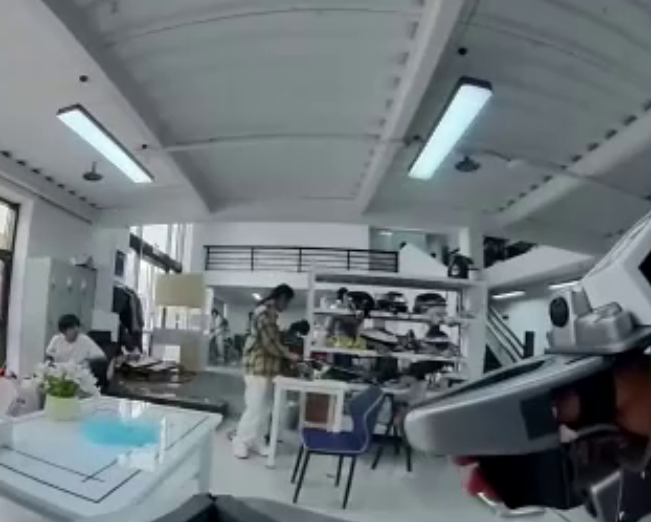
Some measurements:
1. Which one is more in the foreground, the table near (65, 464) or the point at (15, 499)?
The point at (15, 499).
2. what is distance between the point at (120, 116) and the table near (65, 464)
2.80 metres.
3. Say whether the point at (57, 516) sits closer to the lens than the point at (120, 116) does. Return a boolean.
True
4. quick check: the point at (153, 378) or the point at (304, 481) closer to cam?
The point at (304, 481).
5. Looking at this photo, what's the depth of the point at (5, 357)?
2.32 metres.
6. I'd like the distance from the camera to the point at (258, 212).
4.19 metres.
